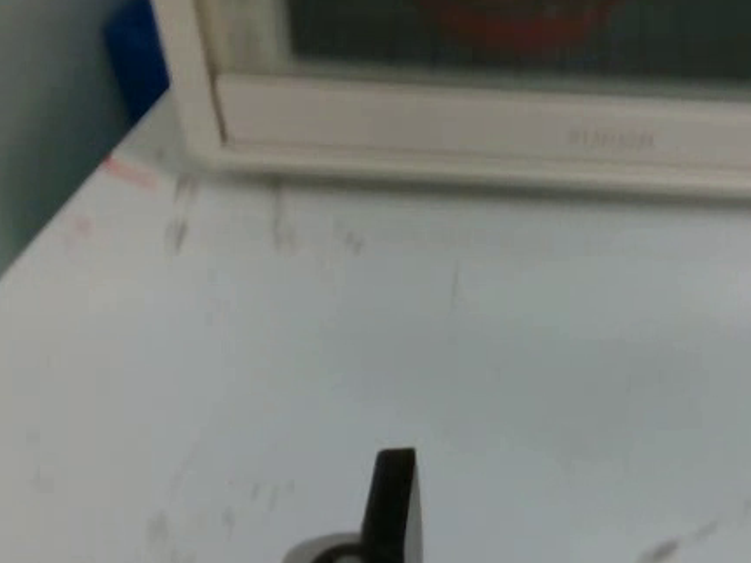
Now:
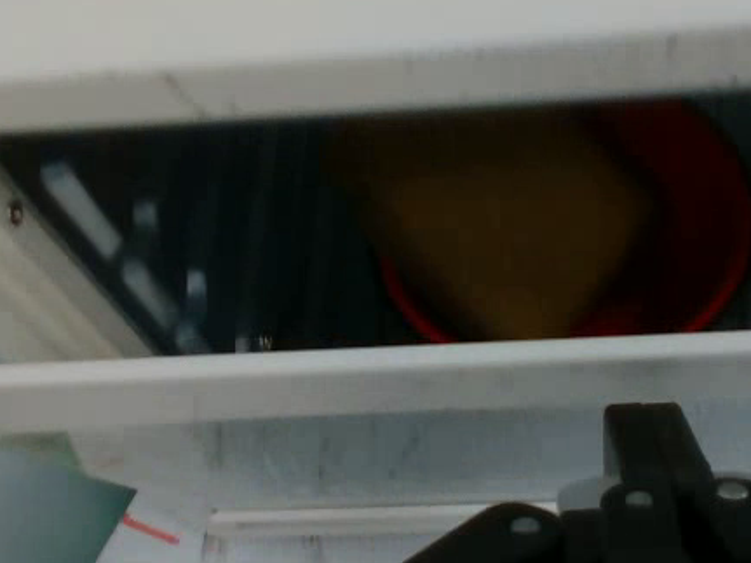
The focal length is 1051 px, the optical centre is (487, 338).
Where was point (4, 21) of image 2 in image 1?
out of view
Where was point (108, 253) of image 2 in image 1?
out of view
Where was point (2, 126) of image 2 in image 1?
out of view
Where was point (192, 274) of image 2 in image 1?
out of view
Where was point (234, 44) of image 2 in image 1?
out of view
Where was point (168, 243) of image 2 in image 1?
out of view
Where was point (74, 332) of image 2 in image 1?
out of view
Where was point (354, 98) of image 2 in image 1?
out of view
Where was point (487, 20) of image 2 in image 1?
out of view
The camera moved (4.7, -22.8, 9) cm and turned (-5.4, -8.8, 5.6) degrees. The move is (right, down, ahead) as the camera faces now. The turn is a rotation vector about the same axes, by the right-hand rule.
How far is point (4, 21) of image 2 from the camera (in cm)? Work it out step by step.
Same point in image 1: out of view, so can't triangulate
Estimated depth ≈ 23.7 cm
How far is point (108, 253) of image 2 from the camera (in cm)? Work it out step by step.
Same point in image 1: out of view, so can't triangulate
Estimated depth ≈ 32.7 cm
